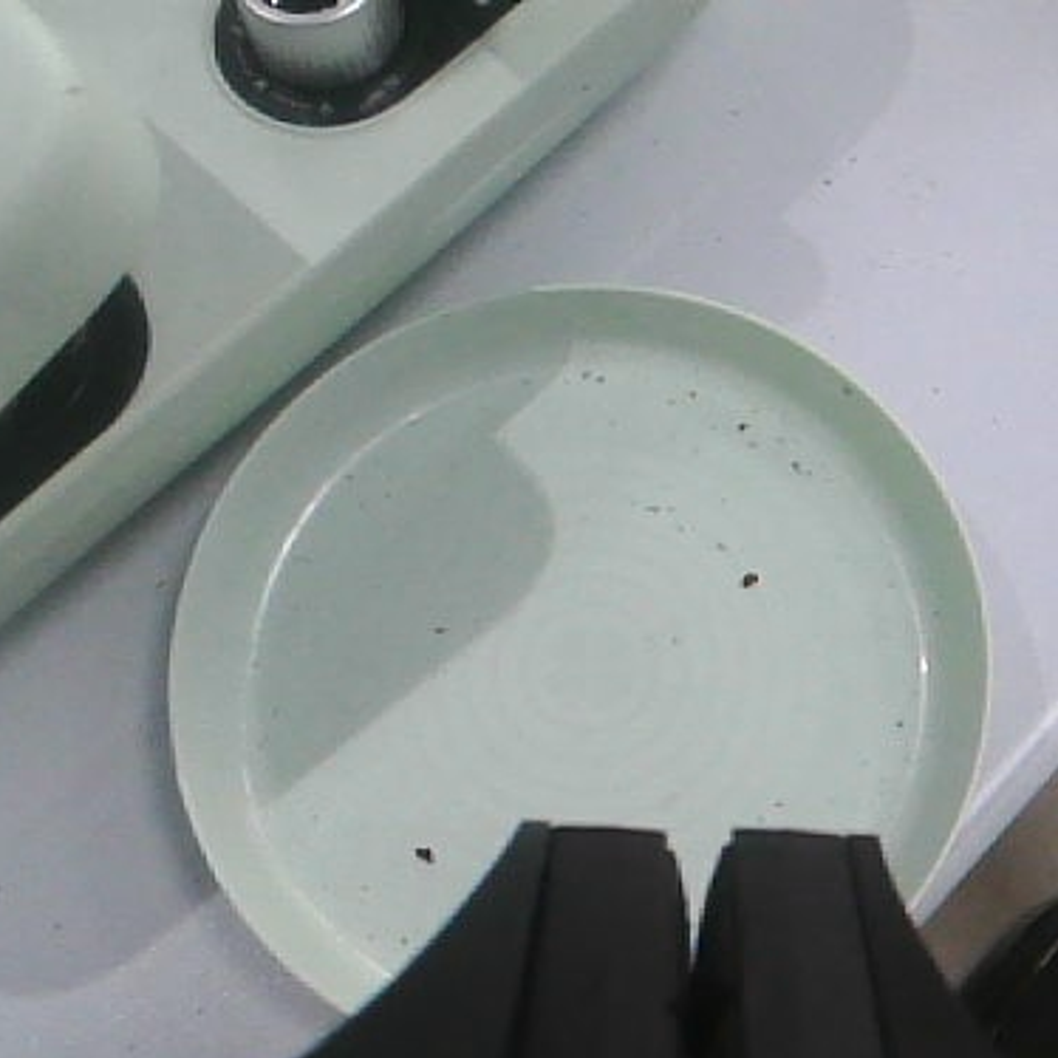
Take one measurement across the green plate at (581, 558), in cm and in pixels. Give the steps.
Physical size ≈ 18.4 cm
Edge pixels: (169, 703), (966, 546)
Size in the image = √((966 - 169)² + (703 - 546)²) = 812 px
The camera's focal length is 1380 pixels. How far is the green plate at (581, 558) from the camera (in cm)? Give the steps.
Distance = focal length · physical size / size in the image = 1380 · 18.4 / 812 = 31.3 cm
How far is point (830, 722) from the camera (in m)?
0.324
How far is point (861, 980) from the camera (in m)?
0.090
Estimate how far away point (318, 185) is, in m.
0.302
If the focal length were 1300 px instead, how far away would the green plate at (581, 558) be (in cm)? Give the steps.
Distance = focal length · physical size / size in the image = 1300 · 18.4 / 812 = 29.5 cm
